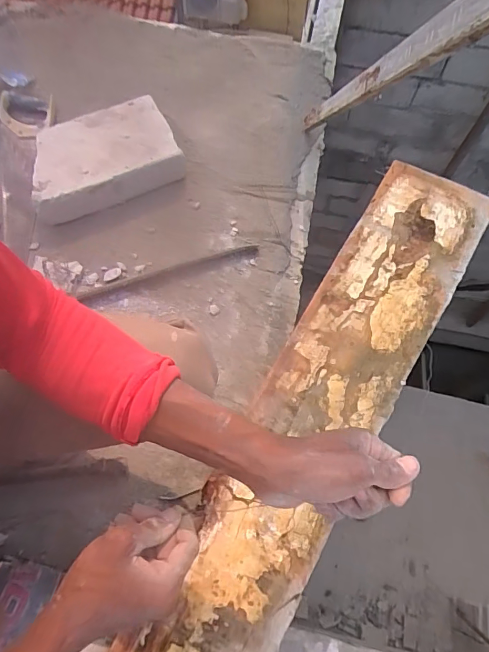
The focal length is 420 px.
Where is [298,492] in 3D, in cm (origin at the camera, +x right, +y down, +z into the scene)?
(4.4, 13.6, 34.2)

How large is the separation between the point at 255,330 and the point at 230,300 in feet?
0.269

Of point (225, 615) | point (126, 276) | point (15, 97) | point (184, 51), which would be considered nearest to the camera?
point (225, 615)

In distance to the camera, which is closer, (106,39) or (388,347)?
(388,347)

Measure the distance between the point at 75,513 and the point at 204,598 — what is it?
277mm

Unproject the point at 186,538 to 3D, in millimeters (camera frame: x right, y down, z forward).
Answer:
(-55, 204, 404)

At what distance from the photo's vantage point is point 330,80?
111.6cm

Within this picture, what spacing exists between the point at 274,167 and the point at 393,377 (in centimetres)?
60.2

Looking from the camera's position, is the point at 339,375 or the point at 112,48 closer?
the point at 339,375

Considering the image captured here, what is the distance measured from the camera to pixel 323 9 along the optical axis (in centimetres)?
138.7

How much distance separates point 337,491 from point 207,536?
27.2 cm

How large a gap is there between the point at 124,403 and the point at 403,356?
0.409m

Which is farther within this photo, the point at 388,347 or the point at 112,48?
the point at 112,48

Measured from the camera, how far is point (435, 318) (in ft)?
2.022

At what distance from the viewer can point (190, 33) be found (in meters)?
1.156

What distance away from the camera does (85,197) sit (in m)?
0.859

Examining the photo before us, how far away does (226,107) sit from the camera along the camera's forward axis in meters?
1.048

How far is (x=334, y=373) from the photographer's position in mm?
593

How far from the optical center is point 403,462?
0.375 meters

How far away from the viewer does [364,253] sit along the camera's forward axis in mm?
649

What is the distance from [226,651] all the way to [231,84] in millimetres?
1154

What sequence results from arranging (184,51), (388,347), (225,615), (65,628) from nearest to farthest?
(65,628)
(225,615)
(388,347)
(184,51)

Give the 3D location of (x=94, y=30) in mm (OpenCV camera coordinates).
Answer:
(-413, -814, 1156)
